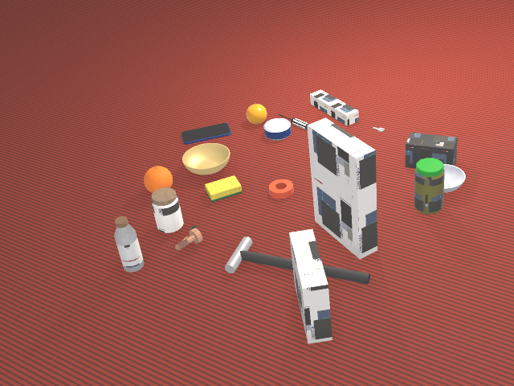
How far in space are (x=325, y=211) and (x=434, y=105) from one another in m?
0.709

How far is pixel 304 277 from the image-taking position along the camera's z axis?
1.408 m

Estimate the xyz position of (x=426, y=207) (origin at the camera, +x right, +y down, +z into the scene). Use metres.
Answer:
(0.426, 0.035, 1.764)

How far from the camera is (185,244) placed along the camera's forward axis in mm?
1766

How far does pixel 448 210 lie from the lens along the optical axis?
178.7 cm

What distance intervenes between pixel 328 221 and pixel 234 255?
25.1 centimetres

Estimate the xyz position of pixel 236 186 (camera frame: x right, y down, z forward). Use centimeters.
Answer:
(-5.7, -1.9, 193.7)

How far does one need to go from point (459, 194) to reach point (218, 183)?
2.142ft

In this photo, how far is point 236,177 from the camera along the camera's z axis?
6.631ft

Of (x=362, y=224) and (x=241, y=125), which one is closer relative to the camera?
(x=362, y=224)

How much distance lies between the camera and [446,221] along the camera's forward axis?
1.751 meters

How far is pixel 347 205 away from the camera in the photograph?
63.89 inches

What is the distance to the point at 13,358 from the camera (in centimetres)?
153.8

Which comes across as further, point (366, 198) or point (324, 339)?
point (366, 198)

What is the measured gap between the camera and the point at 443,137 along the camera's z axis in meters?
1.927

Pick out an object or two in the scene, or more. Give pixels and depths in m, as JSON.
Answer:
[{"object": "box", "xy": [311, 286], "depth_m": 1.385}]

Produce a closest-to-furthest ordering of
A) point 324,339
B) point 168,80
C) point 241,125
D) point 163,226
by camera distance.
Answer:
1. point 324,339
2. point 163,226
3. point 241,125
4. point 168,80

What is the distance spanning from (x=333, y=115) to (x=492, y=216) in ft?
2.190
